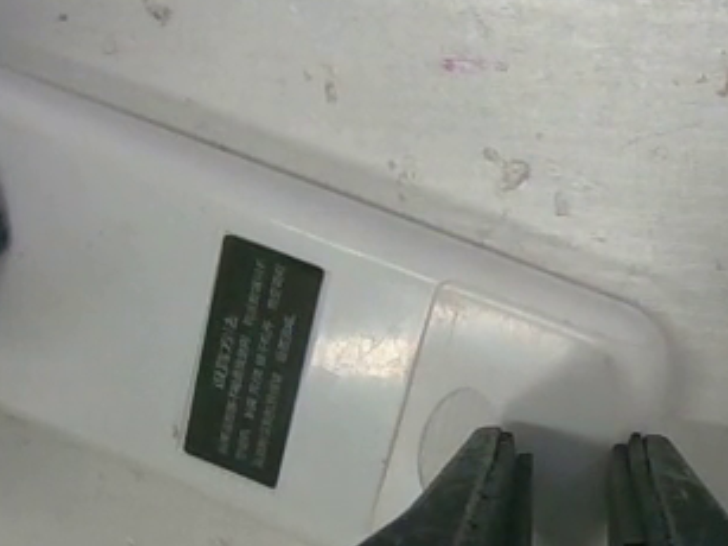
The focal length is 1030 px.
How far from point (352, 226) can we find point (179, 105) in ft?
0.144

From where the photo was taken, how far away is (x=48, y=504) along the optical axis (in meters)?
0.212

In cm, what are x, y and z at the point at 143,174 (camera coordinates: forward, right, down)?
(16.9, -3.2, -1.5)

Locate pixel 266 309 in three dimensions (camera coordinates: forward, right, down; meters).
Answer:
(0.161, -0.014, 0.006)

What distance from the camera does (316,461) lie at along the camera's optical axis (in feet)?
0.534

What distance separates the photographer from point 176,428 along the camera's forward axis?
173mm

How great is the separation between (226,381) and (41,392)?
0.036 metres

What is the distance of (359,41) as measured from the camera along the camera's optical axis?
0.167 m

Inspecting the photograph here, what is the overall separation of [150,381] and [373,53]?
6.3cm

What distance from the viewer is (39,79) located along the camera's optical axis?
194 millimetres

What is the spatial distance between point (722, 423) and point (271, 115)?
0.088 m

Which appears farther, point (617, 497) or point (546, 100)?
point (546, 100)

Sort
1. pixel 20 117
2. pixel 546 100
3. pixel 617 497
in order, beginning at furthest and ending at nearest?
pixel 20 117 > pixel 546 100 > pixel 617 497

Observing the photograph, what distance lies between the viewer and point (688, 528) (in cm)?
9.8

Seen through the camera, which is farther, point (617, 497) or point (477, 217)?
point (477, 217)

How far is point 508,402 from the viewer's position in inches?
5.85

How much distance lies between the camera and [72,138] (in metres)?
0.175

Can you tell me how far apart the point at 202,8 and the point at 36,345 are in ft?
0.201

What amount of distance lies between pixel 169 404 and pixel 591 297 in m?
0.069

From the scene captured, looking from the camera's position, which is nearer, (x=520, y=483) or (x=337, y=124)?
(x=520, y=483)

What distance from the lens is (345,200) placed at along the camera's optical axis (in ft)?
0.528

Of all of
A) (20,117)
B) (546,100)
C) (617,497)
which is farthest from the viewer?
(20,117)

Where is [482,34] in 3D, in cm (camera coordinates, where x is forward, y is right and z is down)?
(15.8, 1.8, -3.6)
